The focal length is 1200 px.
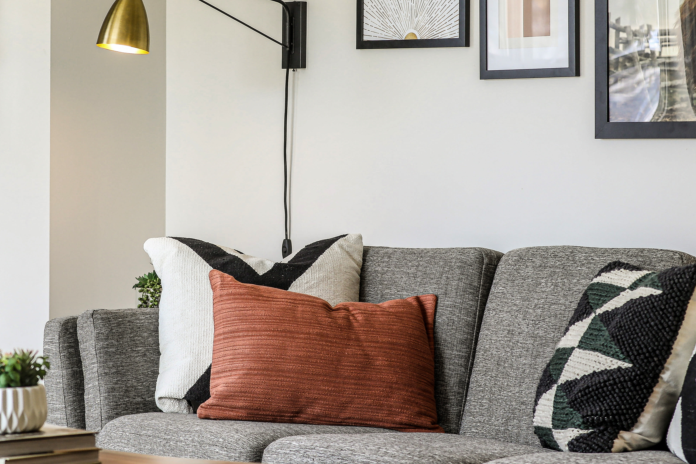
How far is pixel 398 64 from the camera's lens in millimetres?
3603

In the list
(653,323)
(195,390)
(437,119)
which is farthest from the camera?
(437,119)

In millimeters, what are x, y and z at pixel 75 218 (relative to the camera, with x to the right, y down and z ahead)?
(-867, -41, 3781)

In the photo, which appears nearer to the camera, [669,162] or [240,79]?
[669,162]

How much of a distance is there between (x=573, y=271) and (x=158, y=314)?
1094 mm

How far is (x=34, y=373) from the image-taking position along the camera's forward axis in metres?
2.03

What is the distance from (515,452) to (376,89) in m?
1.39

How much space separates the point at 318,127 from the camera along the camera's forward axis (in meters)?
3.76

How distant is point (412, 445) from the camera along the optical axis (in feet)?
8.28

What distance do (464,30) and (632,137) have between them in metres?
0.59

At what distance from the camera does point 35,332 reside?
3747 millimetres

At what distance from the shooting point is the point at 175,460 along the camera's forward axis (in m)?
2.05

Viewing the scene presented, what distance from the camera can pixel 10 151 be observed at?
3816mm

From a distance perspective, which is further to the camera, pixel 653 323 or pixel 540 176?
pixel 540 176

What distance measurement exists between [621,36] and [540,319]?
84 centimetres

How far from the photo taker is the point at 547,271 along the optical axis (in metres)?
2.98

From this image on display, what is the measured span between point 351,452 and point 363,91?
1.48m

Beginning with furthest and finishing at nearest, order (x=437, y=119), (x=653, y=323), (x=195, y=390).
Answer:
(x=437, y=119) > (x=195, y=390) > (x=653, y=323)

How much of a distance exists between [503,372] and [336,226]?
0.97 metres

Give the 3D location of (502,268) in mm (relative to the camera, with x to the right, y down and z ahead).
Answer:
(396, 94, 3099)

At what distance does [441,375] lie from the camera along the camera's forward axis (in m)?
3.05

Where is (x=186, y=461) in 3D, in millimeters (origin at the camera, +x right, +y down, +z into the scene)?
(-276, 391, 2049)
